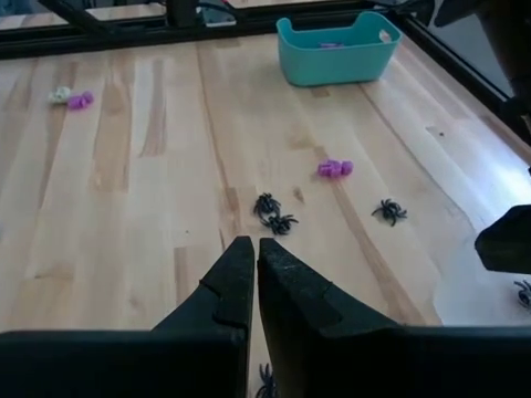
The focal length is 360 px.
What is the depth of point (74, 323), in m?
0.277
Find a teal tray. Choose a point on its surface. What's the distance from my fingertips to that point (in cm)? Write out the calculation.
Where the fingertips would meet: pixel (259, 257), depth ≈ 10.9 cm
Teal tray: pixel (353, 61), depth ≈ 46.1 cm
Forward = object depth - fingertip depth = 46.1 - 10.9 = 35.2 cm
Right of the fingertips ≈ 15.6 cm
Down from the fingertips ≈ -19.3 cm
Distance = √(forward² + right² + down²) = √(35.2² + 15.6² + (-19.3)²) = 43.1 cm
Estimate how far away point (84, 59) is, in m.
0.571
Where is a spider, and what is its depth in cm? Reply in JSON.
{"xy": [389, 208], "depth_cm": 34.0}
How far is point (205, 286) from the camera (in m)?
0.074
